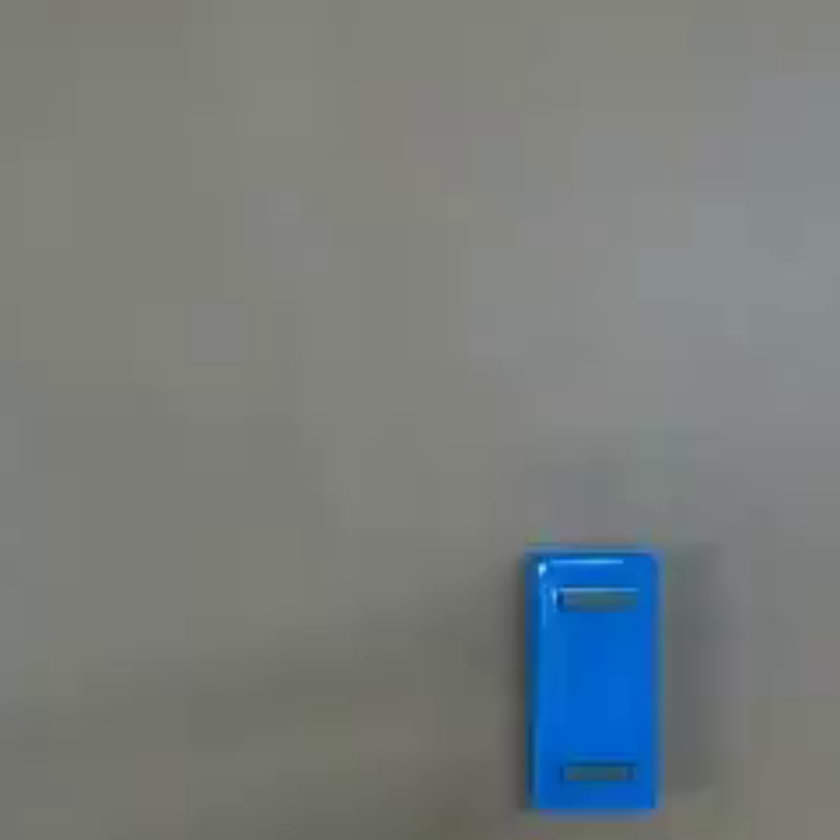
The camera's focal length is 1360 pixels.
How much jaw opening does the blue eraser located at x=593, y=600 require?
The physical width of the blue eraser located at x=593, y=600 comes out to 5.3 cm.

